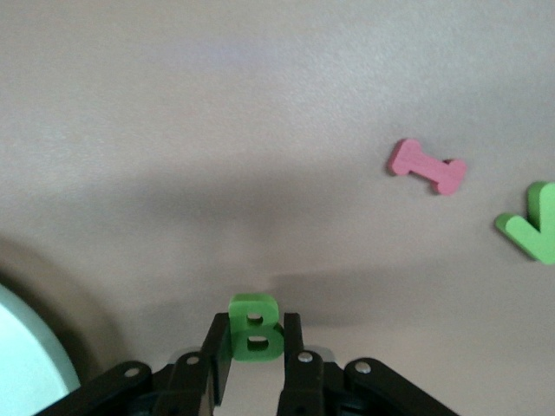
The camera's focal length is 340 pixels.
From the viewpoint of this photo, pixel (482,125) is 6 inches away.
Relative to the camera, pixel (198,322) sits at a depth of 7 inches.
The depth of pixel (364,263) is 7 inches.
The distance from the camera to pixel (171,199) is 7 inches.
